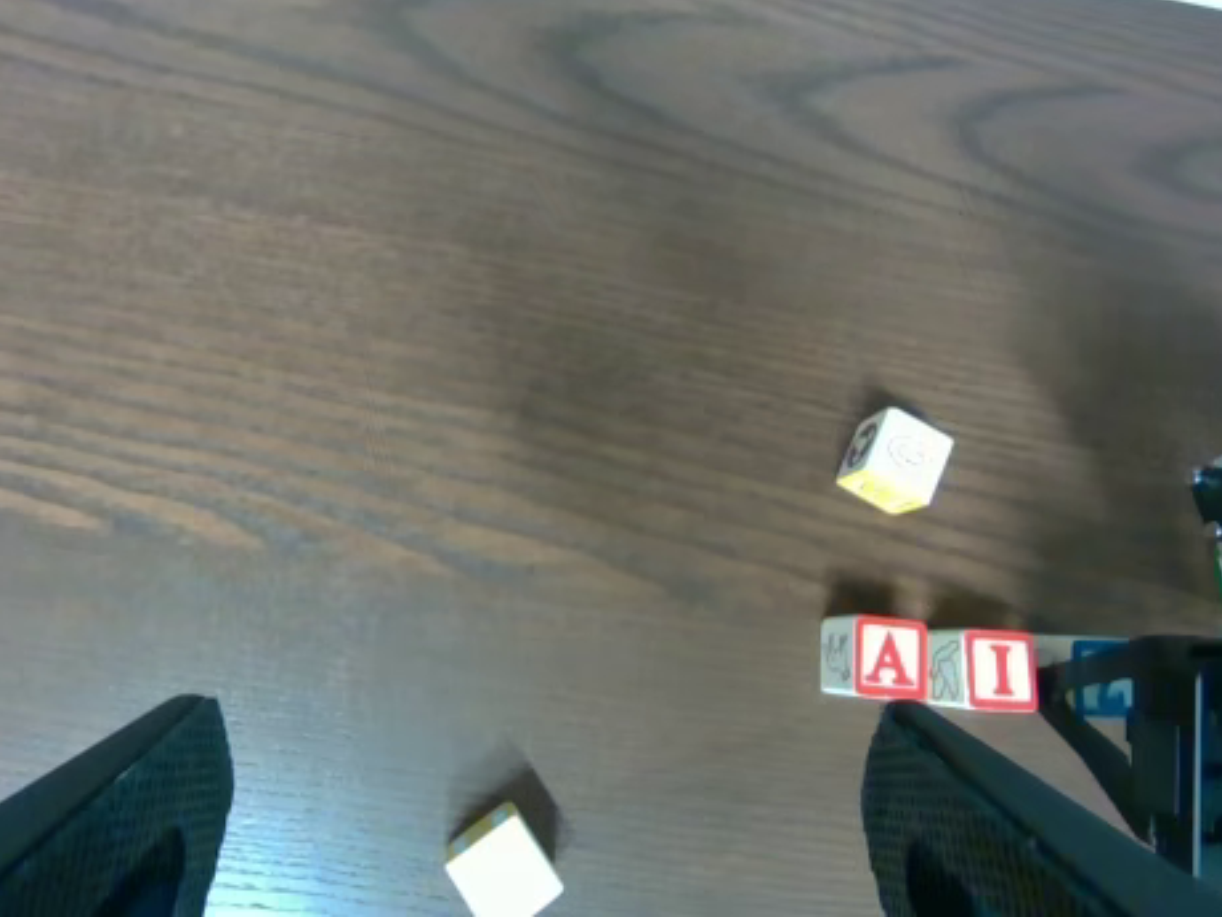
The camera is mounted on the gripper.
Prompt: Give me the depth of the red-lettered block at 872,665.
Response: 32.5 cm

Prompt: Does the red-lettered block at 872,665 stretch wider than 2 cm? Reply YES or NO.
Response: YES

